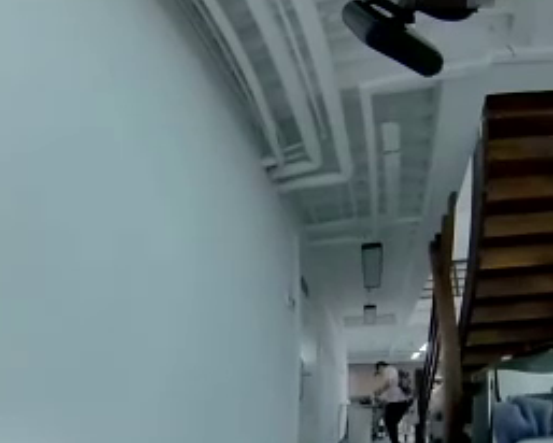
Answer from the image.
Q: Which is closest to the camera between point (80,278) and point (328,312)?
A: Point (80,278)
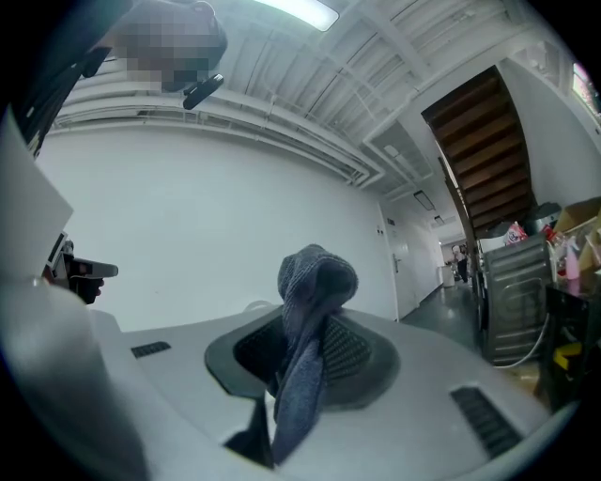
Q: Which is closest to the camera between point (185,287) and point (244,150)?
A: Point (185,287)
